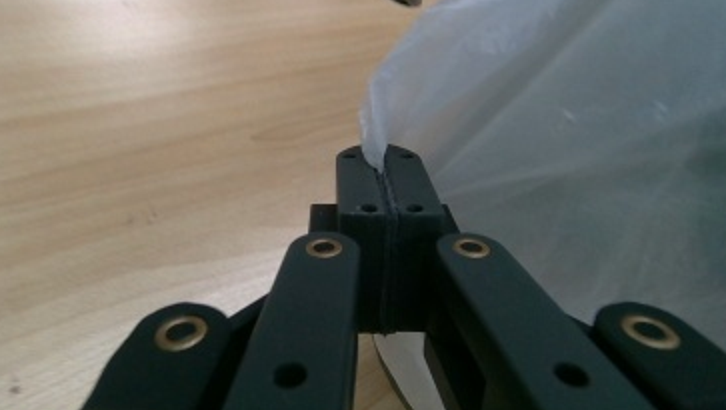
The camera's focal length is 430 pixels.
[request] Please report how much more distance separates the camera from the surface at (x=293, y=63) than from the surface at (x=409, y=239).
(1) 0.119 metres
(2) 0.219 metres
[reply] 2
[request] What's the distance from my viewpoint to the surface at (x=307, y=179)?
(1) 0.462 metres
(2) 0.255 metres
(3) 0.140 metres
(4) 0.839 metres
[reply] 2
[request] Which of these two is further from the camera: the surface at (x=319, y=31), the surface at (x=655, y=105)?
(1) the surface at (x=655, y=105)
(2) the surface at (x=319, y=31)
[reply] 2
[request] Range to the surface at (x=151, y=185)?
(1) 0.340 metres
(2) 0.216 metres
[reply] 2
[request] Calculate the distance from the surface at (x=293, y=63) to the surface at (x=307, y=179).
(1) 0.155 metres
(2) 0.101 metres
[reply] 2
